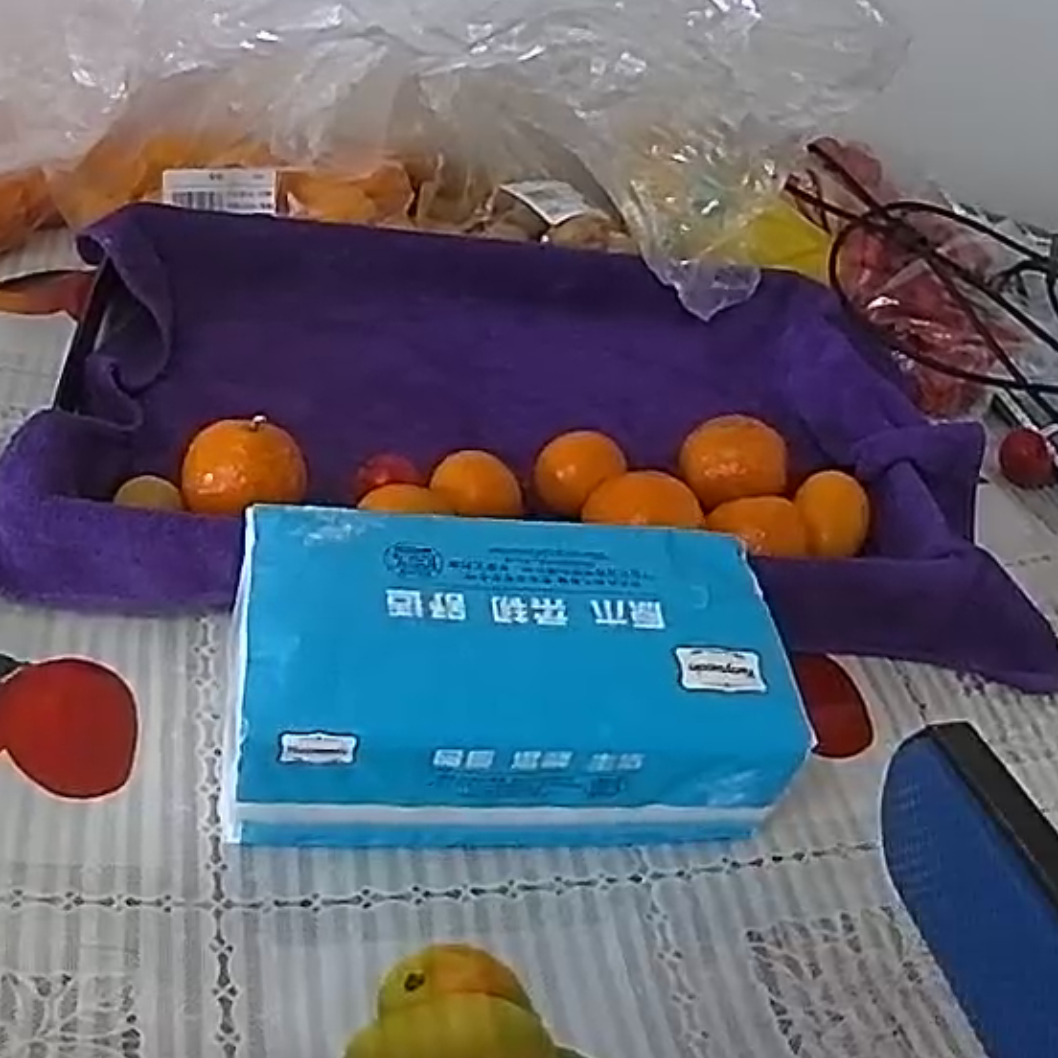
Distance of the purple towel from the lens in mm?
516 millimeters

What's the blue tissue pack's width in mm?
93 millimeters

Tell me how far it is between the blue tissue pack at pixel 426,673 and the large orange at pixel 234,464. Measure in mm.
119 millimeters

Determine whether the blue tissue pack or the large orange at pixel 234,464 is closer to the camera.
the blue tissue pack

